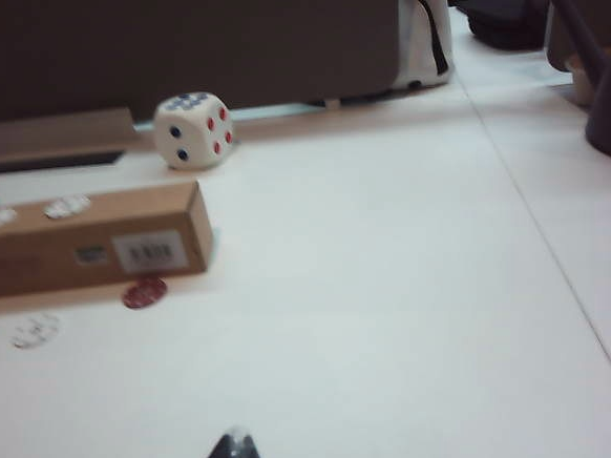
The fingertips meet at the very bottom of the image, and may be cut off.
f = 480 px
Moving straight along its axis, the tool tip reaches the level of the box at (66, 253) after 30 centimeters.
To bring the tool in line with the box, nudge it left.
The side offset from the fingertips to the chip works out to 12 centimeters left.
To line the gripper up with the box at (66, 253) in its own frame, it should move 19 centimeters left and 15 centimeters down.
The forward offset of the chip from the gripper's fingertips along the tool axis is 28 centimeters.
